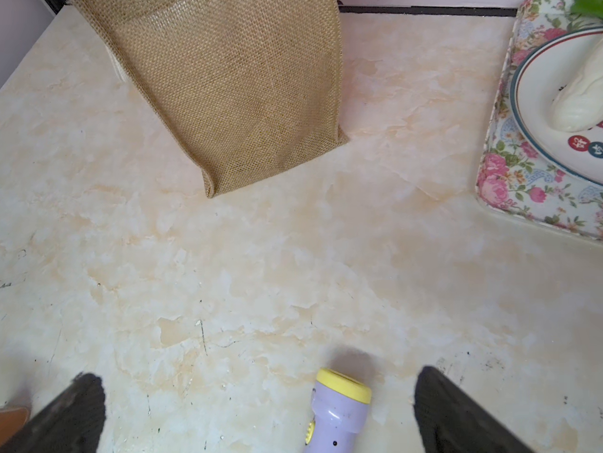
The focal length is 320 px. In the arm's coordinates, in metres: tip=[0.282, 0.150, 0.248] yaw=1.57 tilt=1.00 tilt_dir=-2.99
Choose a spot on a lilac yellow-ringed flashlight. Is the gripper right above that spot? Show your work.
Lilac yellow-ringed flashlight: at (332, 428)
Spot straight below the gripper: (315, 398)
Offset right in the image ≈ 0.012 m
Offset up in the image ≈ -0.019 m
Image right, in the arm's axes = (cos(yaw), sin(yaw)) = (cos(1.57), sin(1.57)) = (0.001, 1.000)
Image up, in the arm's axes = (-sin(yaw), cos(yaw)) = (-1.000, 0.001)
Move = offset right × image right + offset up × image up = 0.012 × (0.001, 1.000) + (-0.019) × (-1.000, 0.001) = (0.019, 0.012) m
Goal = tip + move = (0.282, 0.150) + (0.019, 0.012) = (0.301, 0.162) m
Length of the move = √(0.019² + 0.012²) = 0.022 m
Lined up (within 0.02 m)? 0.022 ≥ 0.02, so no
